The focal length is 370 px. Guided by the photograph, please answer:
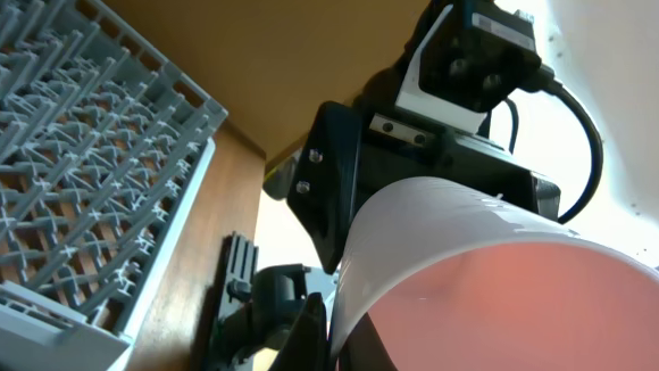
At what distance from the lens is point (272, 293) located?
442 millimetres

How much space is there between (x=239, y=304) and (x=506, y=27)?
20.14 inches

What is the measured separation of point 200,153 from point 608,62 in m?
2.324

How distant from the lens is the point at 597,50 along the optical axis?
6.537ft

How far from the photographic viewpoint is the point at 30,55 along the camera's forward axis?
1.703 ft

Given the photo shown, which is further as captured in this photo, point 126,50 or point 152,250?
point 126,50

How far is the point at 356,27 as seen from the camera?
732mm

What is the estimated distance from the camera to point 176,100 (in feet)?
2.215

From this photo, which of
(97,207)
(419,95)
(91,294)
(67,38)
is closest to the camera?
(419,95)

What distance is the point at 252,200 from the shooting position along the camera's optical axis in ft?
2.598

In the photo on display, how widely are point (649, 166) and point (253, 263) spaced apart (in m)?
2.772

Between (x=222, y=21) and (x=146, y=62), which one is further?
(x=222, y=21)

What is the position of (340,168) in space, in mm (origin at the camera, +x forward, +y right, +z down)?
(166, 5, -7)

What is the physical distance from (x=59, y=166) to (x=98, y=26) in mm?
290

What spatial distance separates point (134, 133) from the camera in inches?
23.67

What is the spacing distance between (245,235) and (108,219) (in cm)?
26.4

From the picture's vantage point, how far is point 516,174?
0.207m

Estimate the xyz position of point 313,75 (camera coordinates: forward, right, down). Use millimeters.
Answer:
(813, -36, -242)

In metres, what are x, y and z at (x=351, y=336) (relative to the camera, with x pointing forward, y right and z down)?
(0.069, 0.004, 0.028)

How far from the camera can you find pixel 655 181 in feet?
7.760

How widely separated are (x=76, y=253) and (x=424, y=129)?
0.425 m

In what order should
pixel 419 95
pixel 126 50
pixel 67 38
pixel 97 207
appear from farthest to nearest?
pixel 126 50 > pixel 67 38 > pixel 97 207 > pixel 419 95

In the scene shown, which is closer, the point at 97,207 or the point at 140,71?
the point at 97,207
